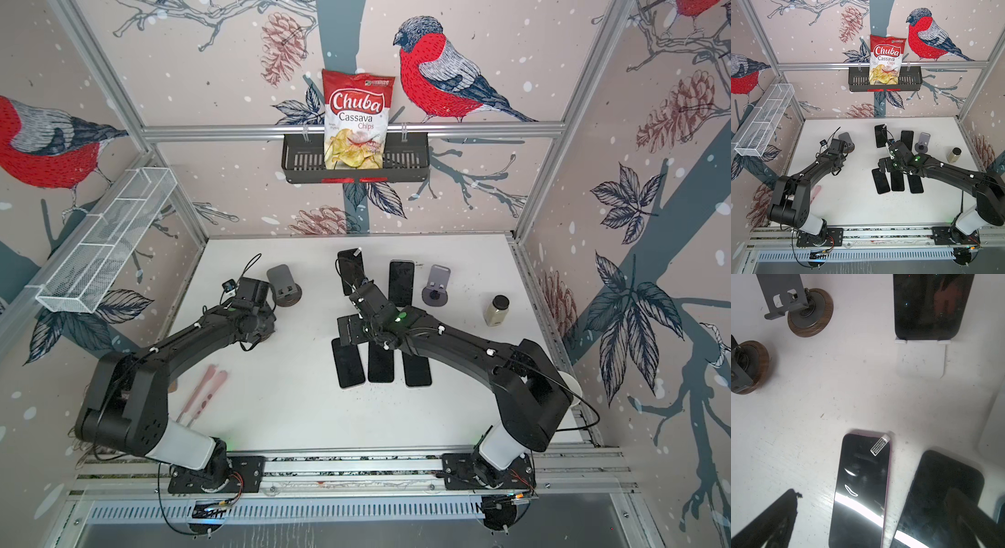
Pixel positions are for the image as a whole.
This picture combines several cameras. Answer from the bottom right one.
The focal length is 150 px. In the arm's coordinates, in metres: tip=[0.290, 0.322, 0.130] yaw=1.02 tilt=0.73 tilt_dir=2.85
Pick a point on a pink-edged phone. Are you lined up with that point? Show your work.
Pink-edged phone: pixel (861, 487)
Where the gripper would land if lowered straight down: (893, 471)
Offset right in the picture ≈ -0.043 m
Offset up in the picture ≈ -0.019 m
Picture right, in the arm's axes = (cos(yaw), sin(yaw)) = (cos(1.02), sin(1.02)) = (0.523, 0.852)
Picture up, in the arm's axes = (-sin(yaw), cos(yaw)) = (-0.852, 0.523)
Move = offset right * picture right + offset up * picture up = -0.043 * (0.523, 0.852) + (-0.019) * (-0.852, 0.523) = (-0.006, -0.047) m
Goal = tip + move = (0.290, 0.322) + (-0.006, -0.047) = (0.284, 0.275) m
Length of the move = sqrt((-0.006)^2 + (-0.047)^2) = 0.047 m
Lined up (within 0.02 m)? 0.047 >= 0.02, so no
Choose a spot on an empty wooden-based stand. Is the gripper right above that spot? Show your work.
Empty wooden-based stand: pixel (755, 366)
Where the gripper would land if lowered straight down: (893, 471)
Offset right in the picture ≈ -0.225 m
Offset up in the picture ≈ 0.153 m
Picture right, in the arm's axes = (cos(yaw), sin(yaw)) = (cos(1.02), sin(1.02)) = (0.523, 0.852)
Picture up, in the arm's axes = (-sin(yaw), cos(yaw)) = (-0.852, 0.523)
Move = offset right * picture right + offset up * picture up = -0.225 * (0.523, 0.852) + 0.153 * (-0.852, 0.523) = (-0.248, -0.112) m
Goal = tip + move = (0.290, 0.322) + (-0.248, -0.112) = (0.042, 0.210) m
Length of the move = sqrt((-0.248)^2 + (-0.112)^2) = 0.272 m
Lined up (within 0.02 m)? 0.272 >= 0.02, so no
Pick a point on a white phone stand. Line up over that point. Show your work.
White phone stand: pixel (920, 356)
Where the gripper would land if lowered straight down: (893, 471)
Offset right in the picture ≈ 0.044 m
Offset up in the picture ≈ 0.149 m
Picture right, in the arm's axes = (cos(yaw), sin(yaw)) = (cos(1.02), sin(1.02)) = (0.523, 0.852)
Picture up, in the arm's axes = (-sin(yaw), cos(yaw)) = (-0.852, 0.523)
Move = offset right * picture right + offset up * picture up = 0.044 * (0.523, 0.852) + 0.149 * (-0.852, 0.523) = (-0.104, 0.115) m
Goal = tip + move = (0.290, 0.322) + (-0.104, 0.115) = (0.186, 0.437) m
Length of the move = sqrt((-0.104)^2 + 0.115^2) = 0.155 m
Lined up before moving (within 0.02 m)? 0.155 >= 0.02, so no
